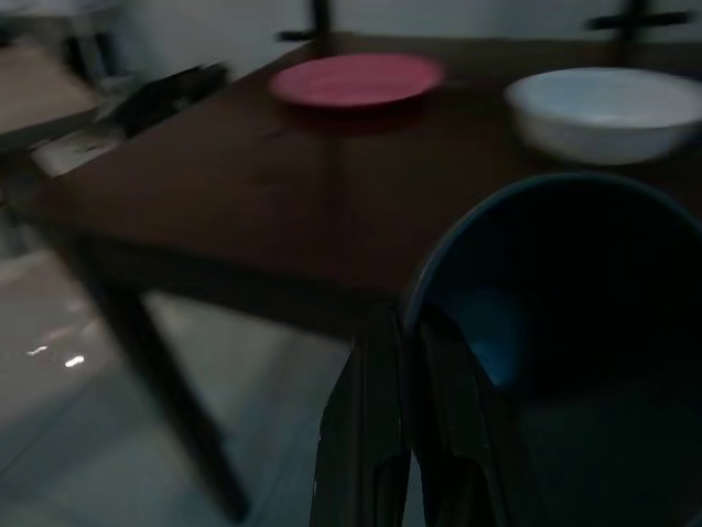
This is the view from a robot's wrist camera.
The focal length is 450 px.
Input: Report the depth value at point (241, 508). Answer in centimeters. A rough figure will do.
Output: 75 centimeters
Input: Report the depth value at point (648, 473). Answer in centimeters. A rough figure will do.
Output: 12 centimeters
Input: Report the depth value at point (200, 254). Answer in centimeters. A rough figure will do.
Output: 30 centimeters
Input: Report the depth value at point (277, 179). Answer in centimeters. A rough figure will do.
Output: 36 centimeters
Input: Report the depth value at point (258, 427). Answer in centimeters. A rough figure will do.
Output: 88 centimeters
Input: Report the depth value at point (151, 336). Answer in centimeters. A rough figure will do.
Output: 48 centimeters
